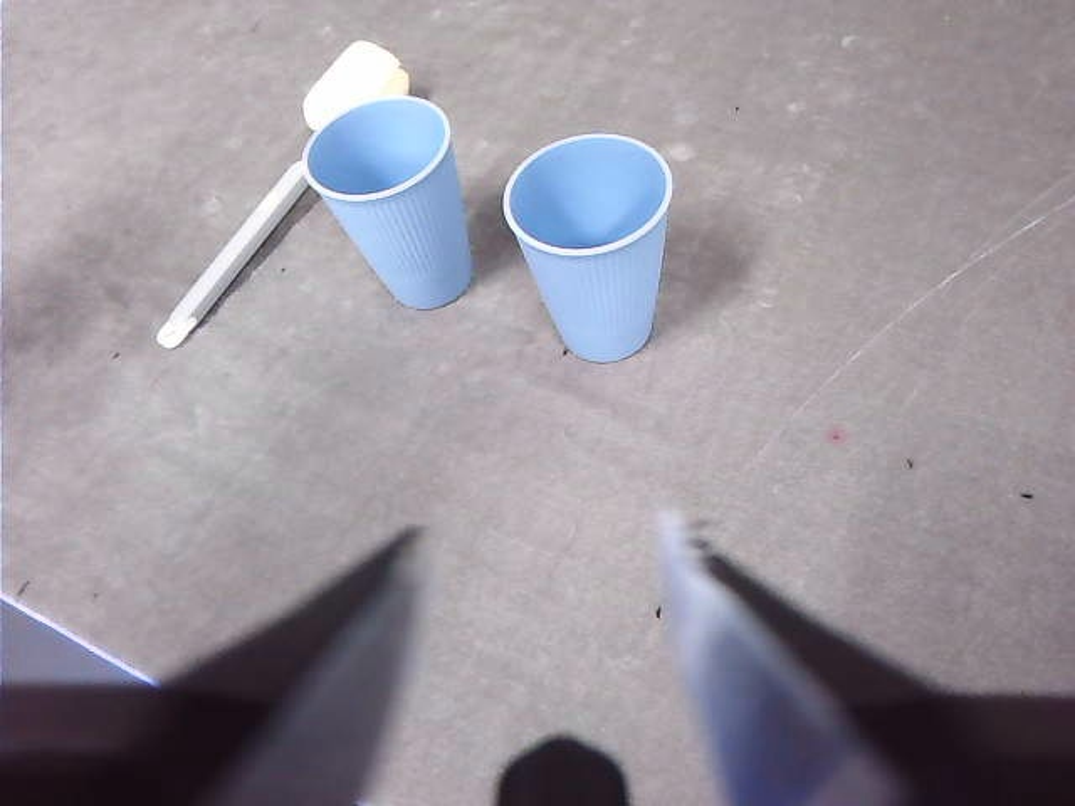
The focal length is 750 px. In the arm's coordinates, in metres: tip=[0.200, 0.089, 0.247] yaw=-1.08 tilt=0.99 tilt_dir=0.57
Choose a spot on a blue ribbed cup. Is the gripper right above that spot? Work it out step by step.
Blue ribbed cup: at (378, 163)
Going straight down, the gripper lands at: (606, 781)
Gap right in the picture ≈ -0.121 m
Gap up in the picture ≈ 0.320 m
Picture right, in the arm's axes = (cos(yaw), sin(yaw)) = (cos(-1.08), sin(-1.08)) = (0.471, -0.882)
Picture up, in the arm's axes = (-sin(yaw), cos(yaw)) = (0.882, 0.471)
Move = gap right × picture right + gap up × picture up = -0.121 × (0.471, -0.882) + 0.320 × (0.882, 0.471) = (0.225, 0.257) m
Target = tip + move = (0.200, 0.089) + (0.225, 0.257) = (0.425, 0.346) m
Length of the move = √(0.225² + 0.257²) = 0.342 m
Lined up (within 0.02 m)? 0.342 ≥ 0.02, so no
